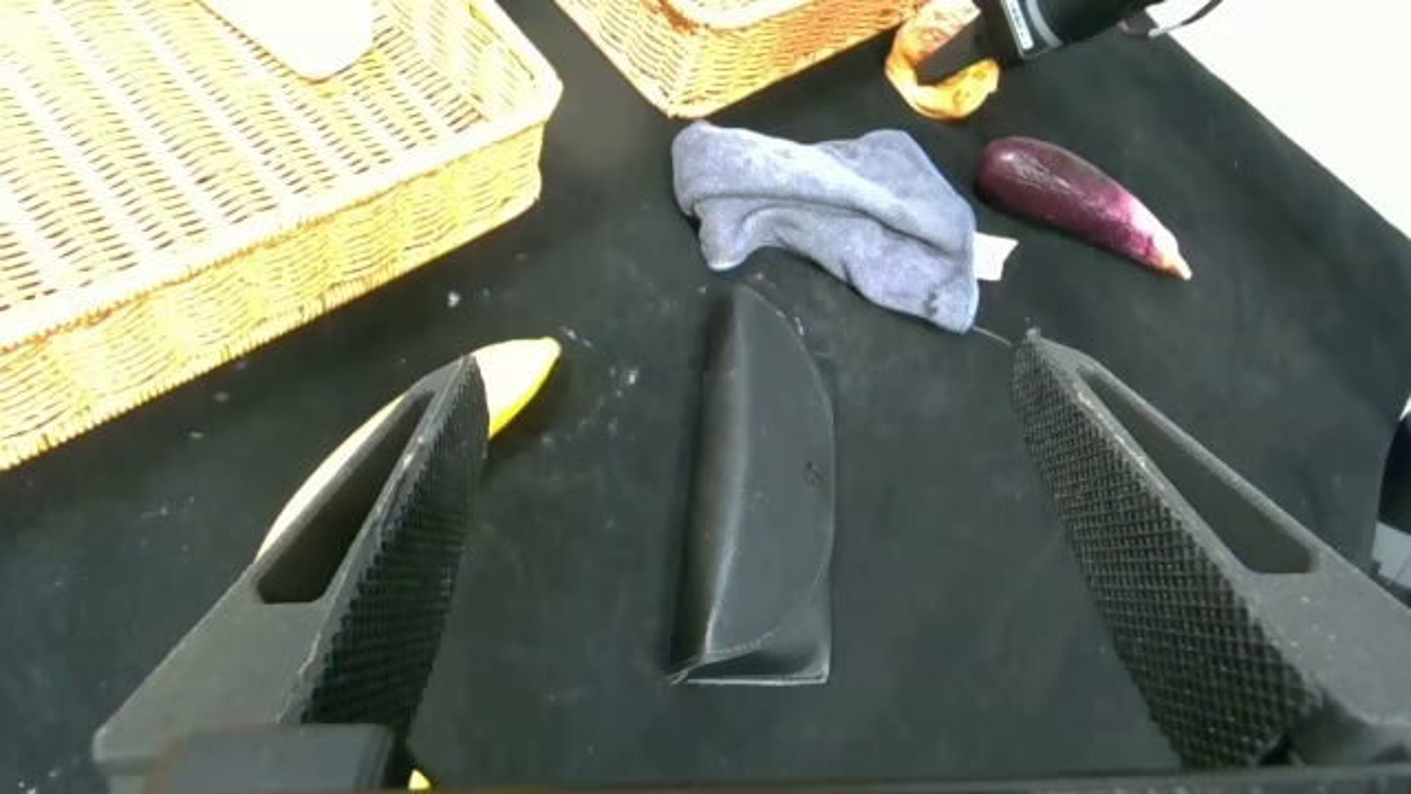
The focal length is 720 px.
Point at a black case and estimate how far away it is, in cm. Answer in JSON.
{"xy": [759, 497], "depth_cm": 29.5}
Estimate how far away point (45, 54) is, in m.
0.323
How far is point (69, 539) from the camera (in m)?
0.249
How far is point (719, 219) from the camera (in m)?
0.371
